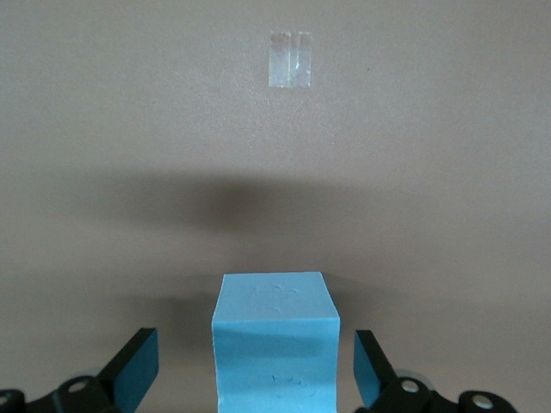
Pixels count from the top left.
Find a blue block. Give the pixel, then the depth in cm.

(275, 345), 15.1 cm

